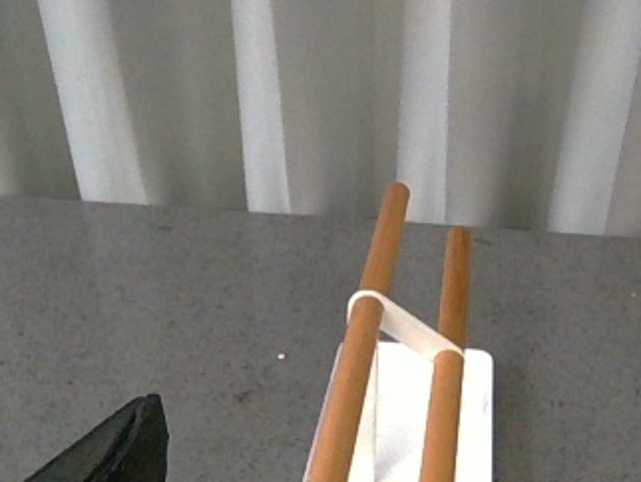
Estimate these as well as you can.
(1) The point at (516, 429) is how far from the point at (251, 102) in cm?
Solution: 35.6
(2) what is distance between the point at (249, 243) and the point at (610, 110)
(Unit: cm)
Solution: 32.3
(3) Figure out the depth difference between the point at (331, 96) and the closer point at (516, 429)
(Unit: cm)
Solution: 20.2
(4) Guess how far the point at (512, 359) is from the lens. (Unit: cm)
Solution: 55.0
(5) How much distance lies between the point at (331, 96) and the point at (512, 359), point to point in cm?
Solution: 28.0
(6) Is the point at (249, 243) in excess of 200 cm from the lens?
Solution: No.
(7) What distance separates the point at (512, 443) from the camera in cm?
Solution: 47.8
(8) How far away does the point at (610, 110) sit from the point where this was shot in cm?
Solution: 63.0
